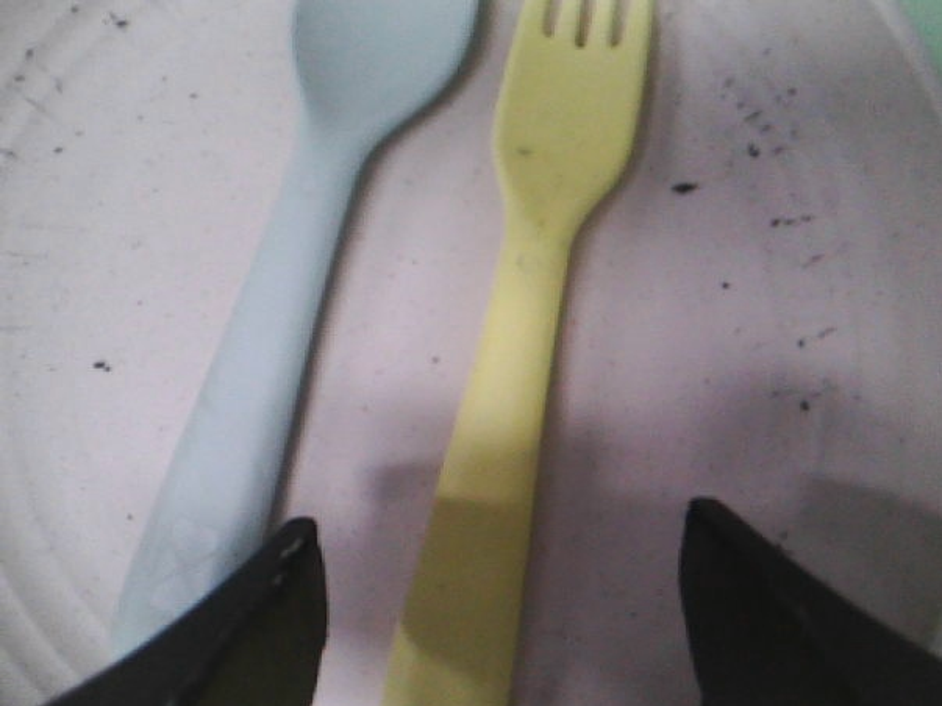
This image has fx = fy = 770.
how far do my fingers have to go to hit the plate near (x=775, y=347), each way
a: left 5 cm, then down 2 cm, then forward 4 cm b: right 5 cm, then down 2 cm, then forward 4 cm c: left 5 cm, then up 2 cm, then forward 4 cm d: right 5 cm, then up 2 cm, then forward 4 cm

d

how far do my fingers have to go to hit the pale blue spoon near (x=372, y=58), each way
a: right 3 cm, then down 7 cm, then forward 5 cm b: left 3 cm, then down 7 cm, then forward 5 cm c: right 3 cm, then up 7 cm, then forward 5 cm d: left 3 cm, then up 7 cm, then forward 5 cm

d

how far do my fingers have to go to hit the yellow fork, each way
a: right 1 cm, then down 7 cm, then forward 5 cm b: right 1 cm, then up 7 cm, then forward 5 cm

b

